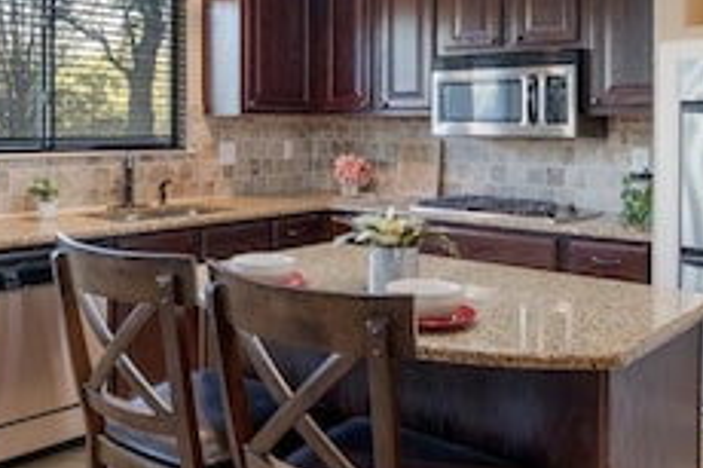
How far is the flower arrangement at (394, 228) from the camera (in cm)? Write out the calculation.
Opposite edges: (348, 226), (440, 234)
Real size ≈ 23.2 cm
Size in pixels = √((440 - 348)² + (234 - 226)²) = 92 px
Focal length ≈ 820 px
Depth = focal length × real size / size in pixels = 820 × 23.2 / 92 = 206.8 cm
